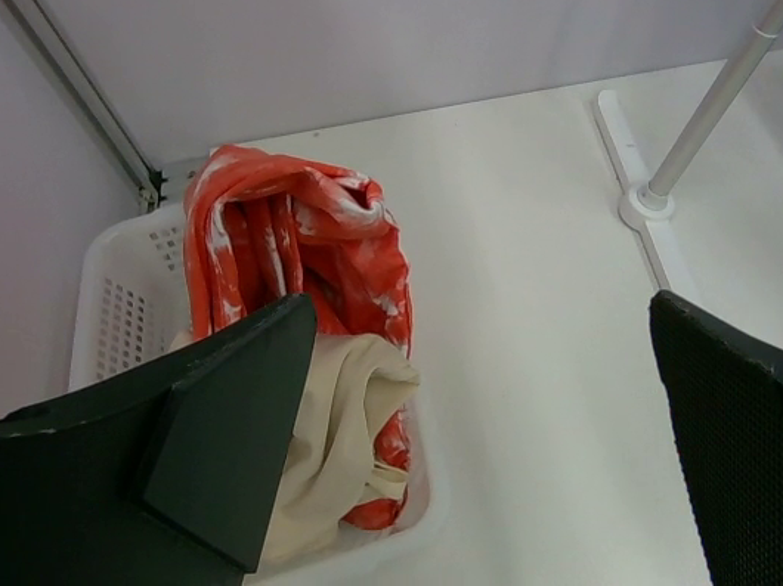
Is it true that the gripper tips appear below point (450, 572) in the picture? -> No.
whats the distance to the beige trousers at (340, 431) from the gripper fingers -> 26.3 cm.
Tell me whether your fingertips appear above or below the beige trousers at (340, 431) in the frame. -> Above.
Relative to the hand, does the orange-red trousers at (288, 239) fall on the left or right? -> Left.
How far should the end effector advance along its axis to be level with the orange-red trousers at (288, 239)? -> 18.4 cm.
